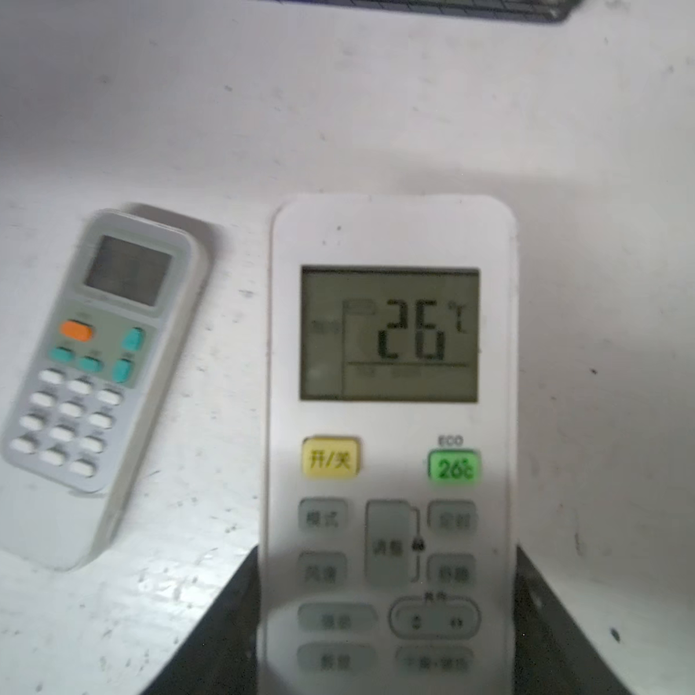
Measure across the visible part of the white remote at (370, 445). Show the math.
Actual span ≈ 5.2 cm
Edges: (267, 444), (516, 448)
Apparent span = √((516 − 267)² + (448 − 444)²) = 249 px
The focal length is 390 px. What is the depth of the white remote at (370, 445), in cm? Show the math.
Depth = focal length × actual span / apparent span = 390 × 5.2 / 249 = 8.1 cm
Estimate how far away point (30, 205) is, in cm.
19.0
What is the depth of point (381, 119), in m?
0.186
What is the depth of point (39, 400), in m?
0.157
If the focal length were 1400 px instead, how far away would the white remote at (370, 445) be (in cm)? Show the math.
Depth = focal length × actual span / apparent span = 1400 × 5.2 / 249 = 29.2 cm
